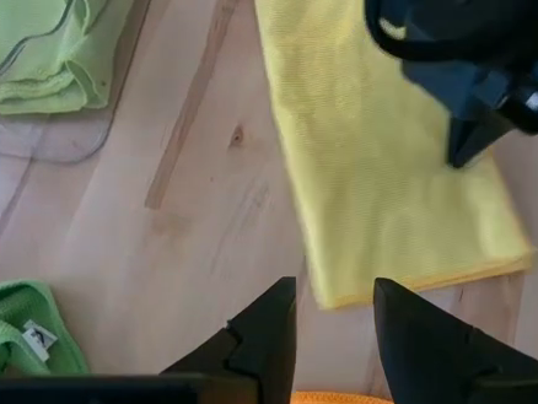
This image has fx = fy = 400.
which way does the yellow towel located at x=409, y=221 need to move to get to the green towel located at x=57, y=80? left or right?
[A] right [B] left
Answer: B
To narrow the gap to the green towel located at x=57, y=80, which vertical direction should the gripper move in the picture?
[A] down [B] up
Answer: B
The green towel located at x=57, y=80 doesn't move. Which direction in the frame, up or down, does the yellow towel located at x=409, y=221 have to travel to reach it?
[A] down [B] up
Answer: B
